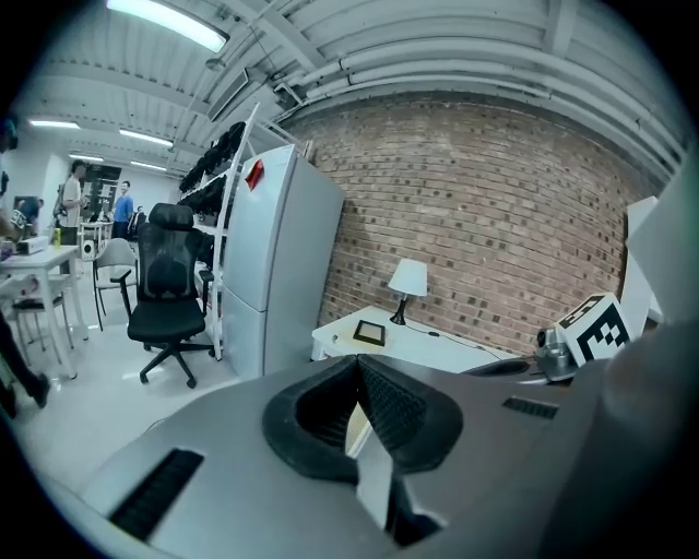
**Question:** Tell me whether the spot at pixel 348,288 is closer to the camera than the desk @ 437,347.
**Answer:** nope

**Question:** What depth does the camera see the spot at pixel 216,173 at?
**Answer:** 120.0 centimetres

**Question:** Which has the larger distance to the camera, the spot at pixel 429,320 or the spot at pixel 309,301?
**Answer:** the spot at pixel 309,301

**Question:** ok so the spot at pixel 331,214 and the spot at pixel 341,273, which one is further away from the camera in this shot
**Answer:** the spot at pixel 341,273

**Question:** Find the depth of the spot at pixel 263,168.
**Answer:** 73.1 centimetres

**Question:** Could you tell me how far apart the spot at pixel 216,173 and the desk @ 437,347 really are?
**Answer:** 228.8 centimetres

